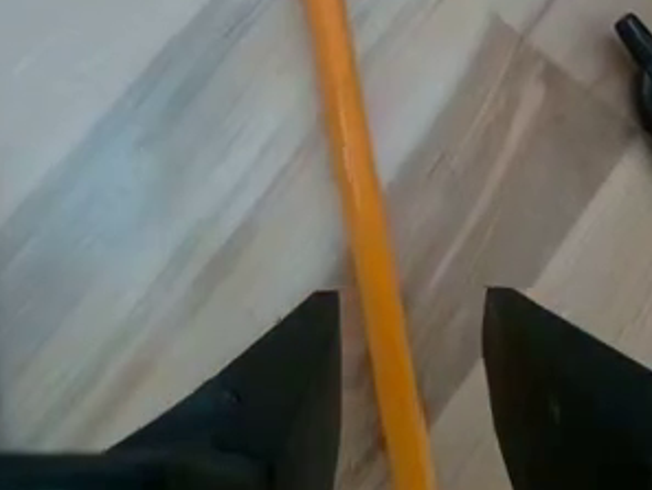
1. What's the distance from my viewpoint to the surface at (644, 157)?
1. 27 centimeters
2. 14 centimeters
2.
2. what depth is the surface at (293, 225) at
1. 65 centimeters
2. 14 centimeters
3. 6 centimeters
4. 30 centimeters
2.
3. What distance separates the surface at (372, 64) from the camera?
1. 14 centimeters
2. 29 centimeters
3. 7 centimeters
1.
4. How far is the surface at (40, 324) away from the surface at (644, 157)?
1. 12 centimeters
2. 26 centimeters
1.
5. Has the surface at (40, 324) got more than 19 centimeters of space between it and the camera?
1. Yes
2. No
2.
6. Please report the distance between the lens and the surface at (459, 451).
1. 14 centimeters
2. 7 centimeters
1.
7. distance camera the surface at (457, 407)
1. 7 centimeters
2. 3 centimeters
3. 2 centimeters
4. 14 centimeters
4.
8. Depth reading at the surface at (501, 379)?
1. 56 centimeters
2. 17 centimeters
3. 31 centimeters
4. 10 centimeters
4.
